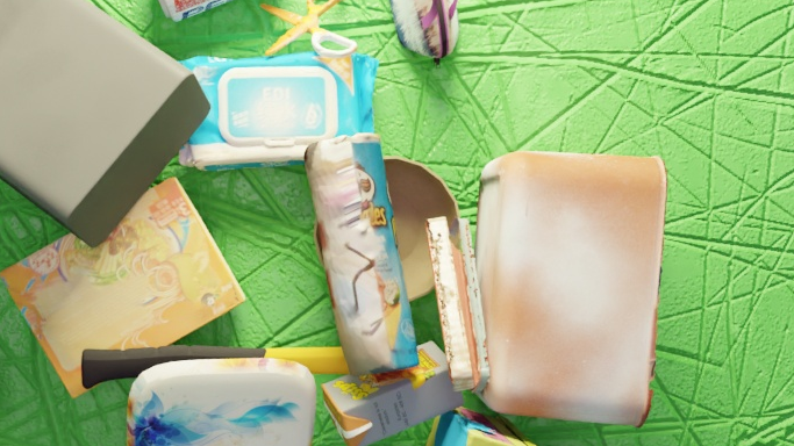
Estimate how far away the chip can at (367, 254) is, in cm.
102.3
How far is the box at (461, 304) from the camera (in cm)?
102.1
